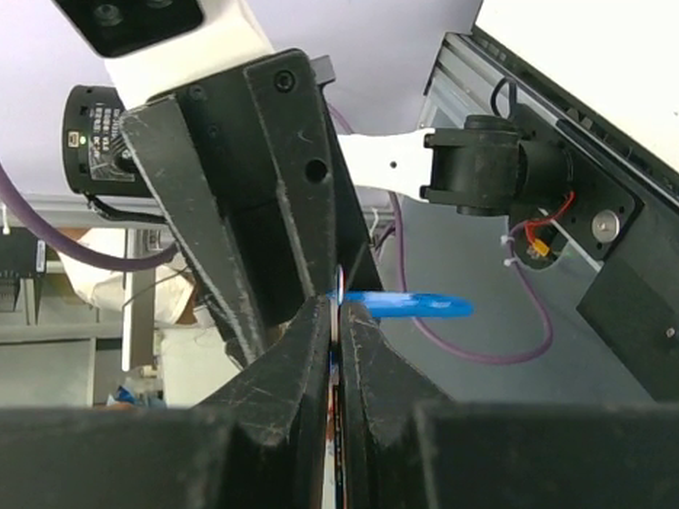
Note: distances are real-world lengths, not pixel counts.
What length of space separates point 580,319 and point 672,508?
0.560 m

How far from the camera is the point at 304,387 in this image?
85 mm

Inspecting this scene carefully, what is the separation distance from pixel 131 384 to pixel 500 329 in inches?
96.04

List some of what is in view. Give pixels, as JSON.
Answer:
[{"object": "tag", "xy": [407, 306]}]

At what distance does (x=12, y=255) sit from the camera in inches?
32.91

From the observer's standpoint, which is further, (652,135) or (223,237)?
(652,135)

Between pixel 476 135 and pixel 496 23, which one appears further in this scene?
pixel 496 23

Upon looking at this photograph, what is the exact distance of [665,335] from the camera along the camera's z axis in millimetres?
461

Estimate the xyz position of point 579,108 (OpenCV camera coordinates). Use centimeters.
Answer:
(23.4, -14.3, 54.8)

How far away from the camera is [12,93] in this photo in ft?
2.035

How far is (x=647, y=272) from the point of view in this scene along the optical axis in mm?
476

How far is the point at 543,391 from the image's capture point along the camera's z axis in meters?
0.593

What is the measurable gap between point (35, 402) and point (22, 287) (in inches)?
20.59

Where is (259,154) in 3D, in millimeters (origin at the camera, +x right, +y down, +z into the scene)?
(-29, -36, 208)

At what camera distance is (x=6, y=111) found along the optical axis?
0.630 metres

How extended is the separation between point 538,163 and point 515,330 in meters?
0.202

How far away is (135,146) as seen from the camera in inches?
7.52

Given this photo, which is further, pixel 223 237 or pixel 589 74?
pixel 589 74
